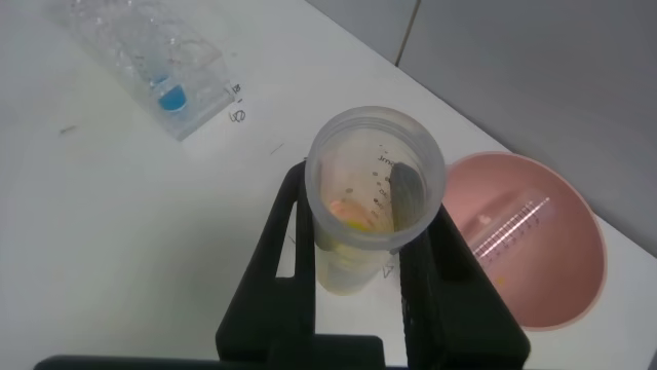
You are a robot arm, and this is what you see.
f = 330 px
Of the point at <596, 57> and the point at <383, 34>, the point at <383, 34> is lower.
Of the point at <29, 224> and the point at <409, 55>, the point at <409, 55> is higher.
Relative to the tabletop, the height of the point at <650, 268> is 0.0cm.
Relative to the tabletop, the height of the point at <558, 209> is 5.5cm.
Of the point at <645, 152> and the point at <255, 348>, the point at <255, 348> is higher.
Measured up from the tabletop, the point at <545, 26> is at 13.7cm.
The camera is 32.6cm above the tabletop.
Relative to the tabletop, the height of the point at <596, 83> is 11.9cm.
